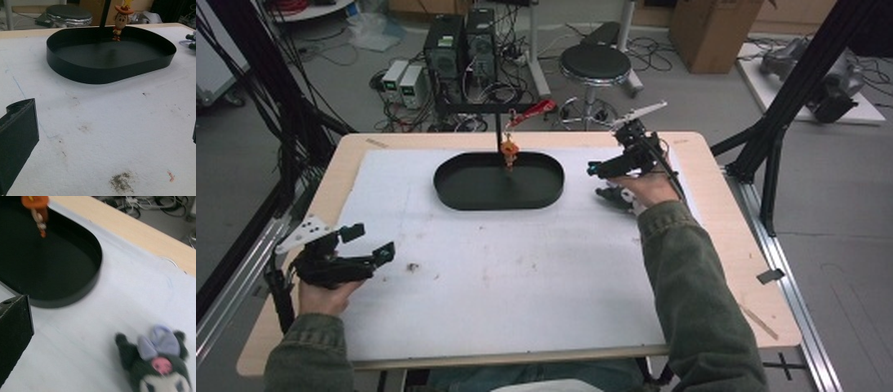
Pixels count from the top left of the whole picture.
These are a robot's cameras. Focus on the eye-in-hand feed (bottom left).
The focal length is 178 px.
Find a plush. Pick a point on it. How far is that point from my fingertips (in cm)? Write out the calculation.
Where the fingertips would meet: pixel (110, 304), depth ≈ 11.2 cm
Plush: pixel (158, 364), depth ≈ 18.4 cm
Forward = object depth - fingertip depth = 18.4 - 11.2 = 7.2 cm
Right of the fingertips ≈ 5.5 cm
Down from the fingertips ≈ 6.7 cm
Straight-line distance = sqrt(forward^2 + right^2 + down^2) = sqrt(7.2^2 + 5.5^2 + 6.7^2) = 11.3 cm
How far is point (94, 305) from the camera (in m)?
0.265
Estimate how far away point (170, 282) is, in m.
0.291
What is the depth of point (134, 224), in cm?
37.9
